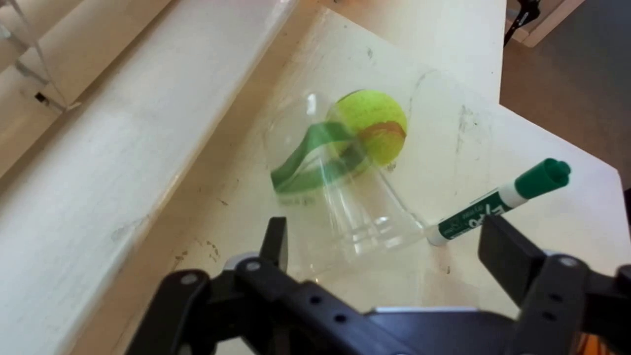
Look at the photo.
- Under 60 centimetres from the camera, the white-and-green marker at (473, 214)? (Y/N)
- Y
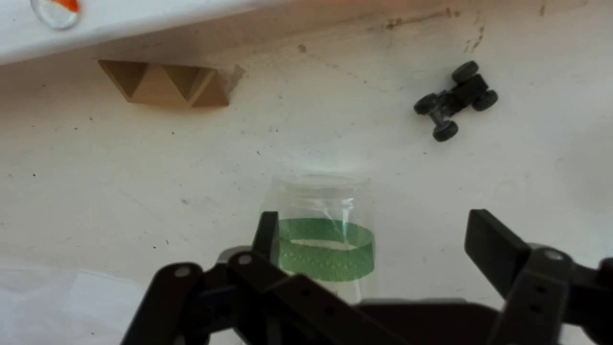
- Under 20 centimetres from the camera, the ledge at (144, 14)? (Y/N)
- Y
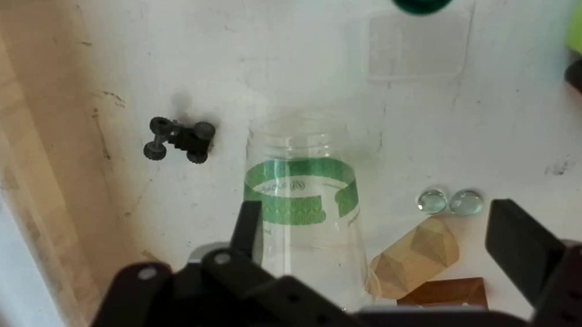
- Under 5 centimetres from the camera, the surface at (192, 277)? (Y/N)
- N
